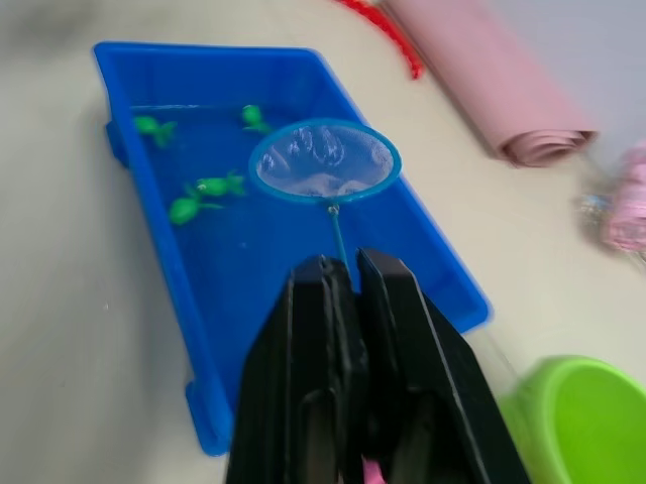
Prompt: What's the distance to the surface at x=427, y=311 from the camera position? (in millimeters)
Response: The camera is separated from the surface at x=427, y=311 by 67 mm.

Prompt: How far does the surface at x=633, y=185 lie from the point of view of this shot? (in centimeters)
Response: The camera is separated from the surface at x=633, y=185 by 52.3 cm.

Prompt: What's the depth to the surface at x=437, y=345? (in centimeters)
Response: Looking through the camera, the surface at x=437, y=345 is about 6.2 cm away.

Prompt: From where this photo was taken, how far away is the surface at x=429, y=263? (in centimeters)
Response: In this image, the depth of the surface at x=429, y=263 is roughly 30.0 cm.

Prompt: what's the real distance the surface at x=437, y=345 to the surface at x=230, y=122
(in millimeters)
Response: Straight-line distance, the surface at x=437, y=345 to the surface at x=230, y=122: 352 mm.

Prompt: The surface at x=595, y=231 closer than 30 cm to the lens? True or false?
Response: false

